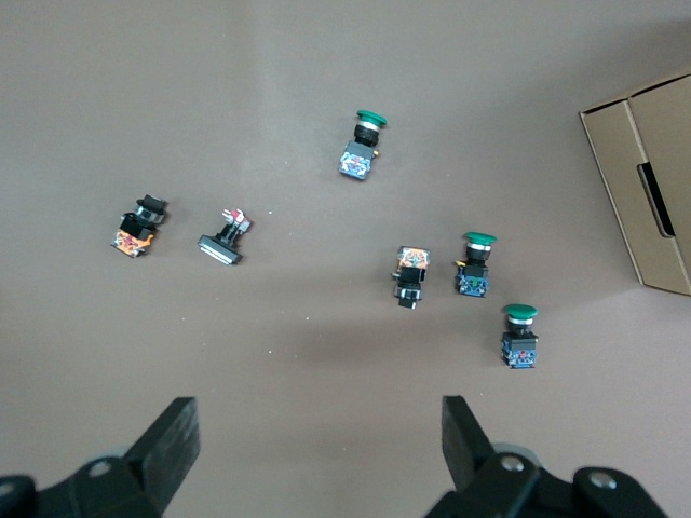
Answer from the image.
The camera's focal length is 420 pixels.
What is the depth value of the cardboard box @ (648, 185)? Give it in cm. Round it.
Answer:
approximately 46 cm
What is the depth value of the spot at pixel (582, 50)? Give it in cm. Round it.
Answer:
approximately 51 cm
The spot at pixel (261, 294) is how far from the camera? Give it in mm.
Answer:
approximately 546 mm
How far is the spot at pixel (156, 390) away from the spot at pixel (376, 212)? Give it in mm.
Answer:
approximately 380 mm
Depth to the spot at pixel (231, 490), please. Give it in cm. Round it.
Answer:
approximately 58 cm
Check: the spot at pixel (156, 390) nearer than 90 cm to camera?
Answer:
yes
